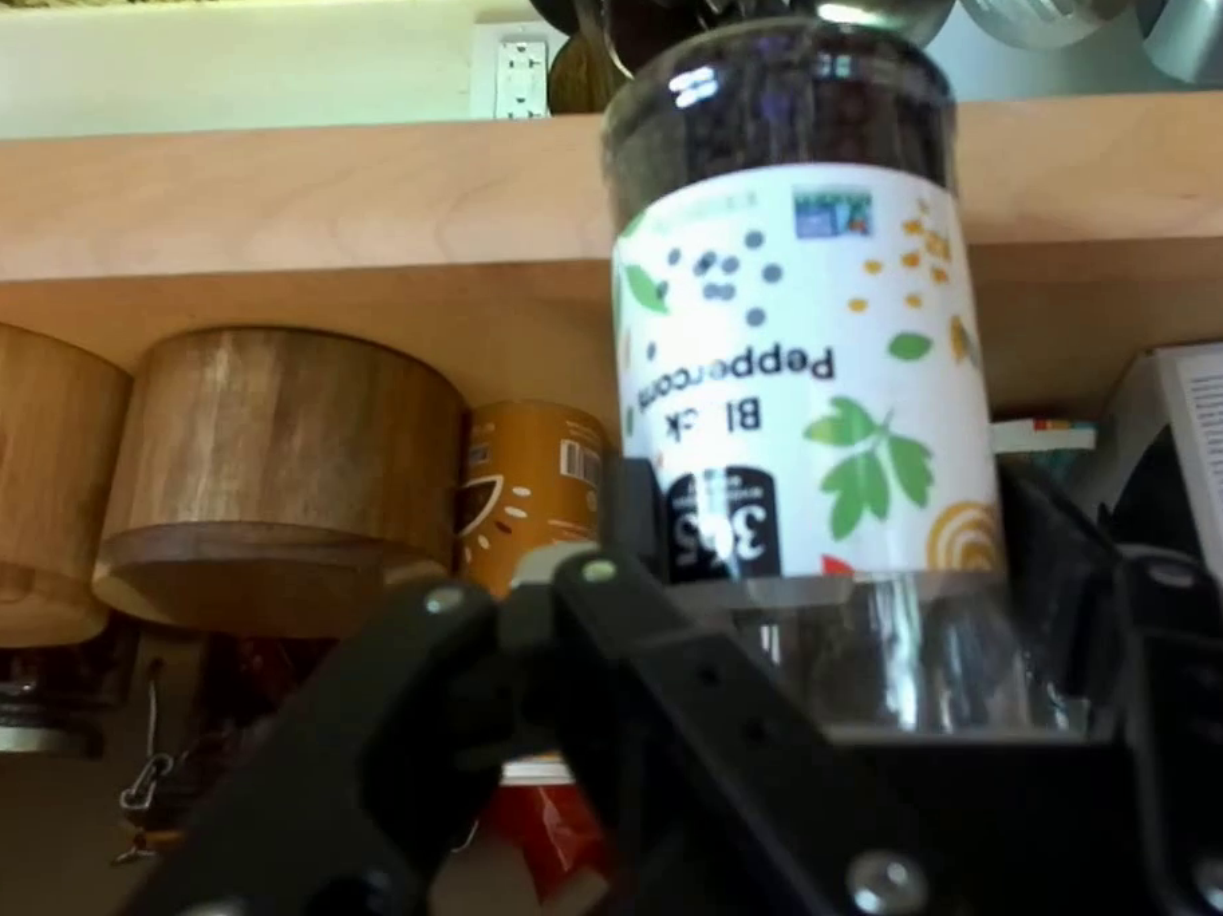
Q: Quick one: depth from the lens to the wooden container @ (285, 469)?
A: The wooden container @ (285, 469) appears at a camera distance of 0.248 m.
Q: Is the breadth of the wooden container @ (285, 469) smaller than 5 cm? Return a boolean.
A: false
